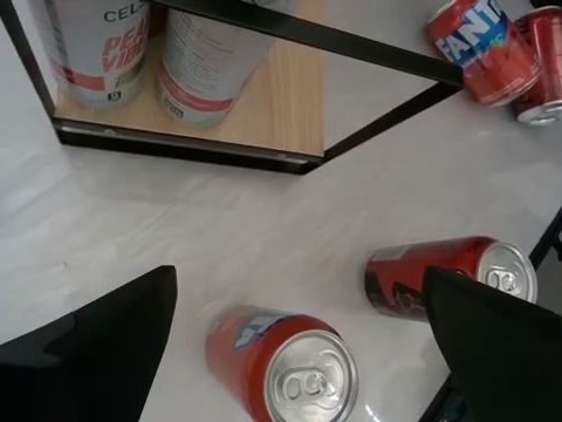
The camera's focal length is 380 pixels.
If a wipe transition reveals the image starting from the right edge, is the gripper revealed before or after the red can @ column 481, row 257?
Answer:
after
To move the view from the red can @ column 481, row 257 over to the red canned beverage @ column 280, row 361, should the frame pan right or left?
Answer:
left
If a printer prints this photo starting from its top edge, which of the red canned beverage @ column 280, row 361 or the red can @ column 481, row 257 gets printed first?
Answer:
the red can
